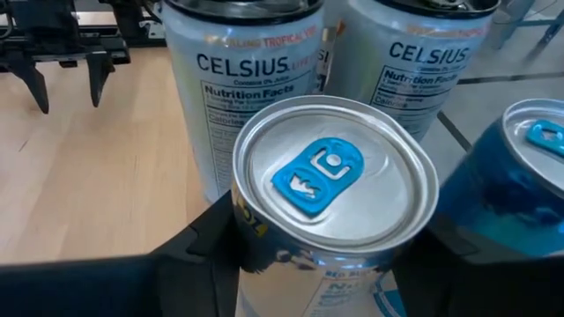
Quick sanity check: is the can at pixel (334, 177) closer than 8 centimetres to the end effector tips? yes
